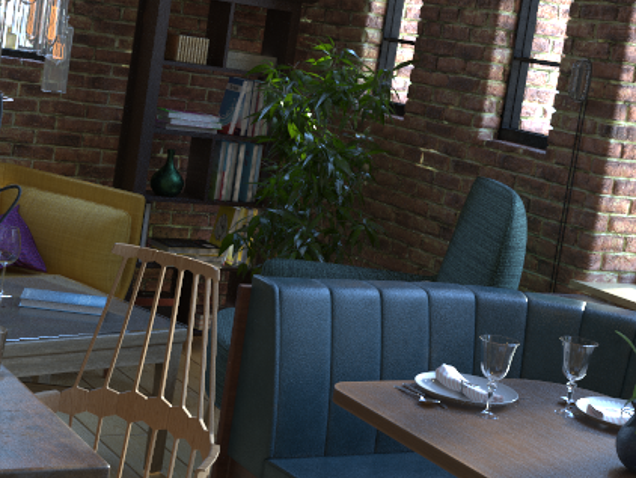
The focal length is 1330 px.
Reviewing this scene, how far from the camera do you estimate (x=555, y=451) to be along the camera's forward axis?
3056 mm

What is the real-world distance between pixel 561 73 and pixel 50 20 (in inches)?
70.4

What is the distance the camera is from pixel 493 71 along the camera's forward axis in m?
5.06

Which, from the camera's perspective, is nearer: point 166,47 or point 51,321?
point 51,321

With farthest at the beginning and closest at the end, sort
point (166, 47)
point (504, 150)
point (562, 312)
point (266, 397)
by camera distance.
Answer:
point (166, 47)
point (504, 150)
point (562, 312)
point (266, 397)

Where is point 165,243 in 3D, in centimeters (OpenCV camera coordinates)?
(-69, 2, 600)

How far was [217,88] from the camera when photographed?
20.6 ft

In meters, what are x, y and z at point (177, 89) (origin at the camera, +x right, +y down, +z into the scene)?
(-0.65, -0.69, 6.16)

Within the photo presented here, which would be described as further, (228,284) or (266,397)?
(228,284)

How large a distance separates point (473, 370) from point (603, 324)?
416mm

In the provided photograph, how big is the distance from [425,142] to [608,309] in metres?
1.52

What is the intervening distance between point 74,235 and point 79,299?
40.2 inches

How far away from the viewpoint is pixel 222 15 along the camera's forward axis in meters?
5.92

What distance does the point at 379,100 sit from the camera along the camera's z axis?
5.04 m

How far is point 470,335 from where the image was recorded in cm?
399

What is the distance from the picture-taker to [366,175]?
17.4 feet

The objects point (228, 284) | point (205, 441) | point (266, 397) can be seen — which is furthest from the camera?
point (228, 284)

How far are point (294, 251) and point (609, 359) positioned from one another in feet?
4.93

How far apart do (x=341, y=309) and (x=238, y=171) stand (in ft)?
7.86

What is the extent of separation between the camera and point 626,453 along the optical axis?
295 centimetres

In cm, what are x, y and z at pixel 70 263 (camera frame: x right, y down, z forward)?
(-100, 10, 544)

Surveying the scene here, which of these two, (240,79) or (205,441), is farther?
(240,79)

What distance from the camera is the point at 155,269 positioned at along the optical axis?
20.7 feet
